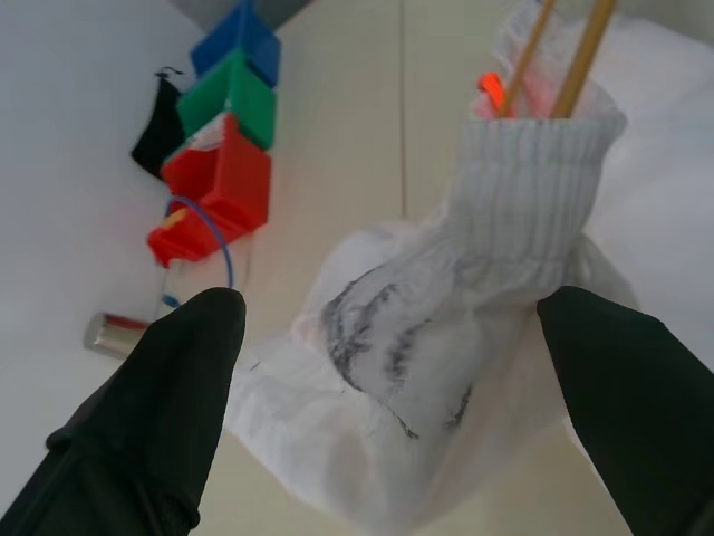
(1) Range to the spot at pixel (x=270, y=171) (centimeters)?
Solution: 56.0
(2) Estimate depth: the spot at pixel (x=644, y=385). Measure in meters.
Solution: 0.068
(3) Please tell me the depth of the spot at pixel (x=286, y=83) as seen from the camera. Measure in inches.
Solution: 24.6
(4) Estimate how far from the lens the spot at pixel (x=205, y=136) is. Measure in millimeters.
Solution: 536
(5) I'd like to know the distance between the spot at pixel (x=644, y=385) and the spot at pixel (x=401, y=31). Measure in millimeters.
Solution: 511
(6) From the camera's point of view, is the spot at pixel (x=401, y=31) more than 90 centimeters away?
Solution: no
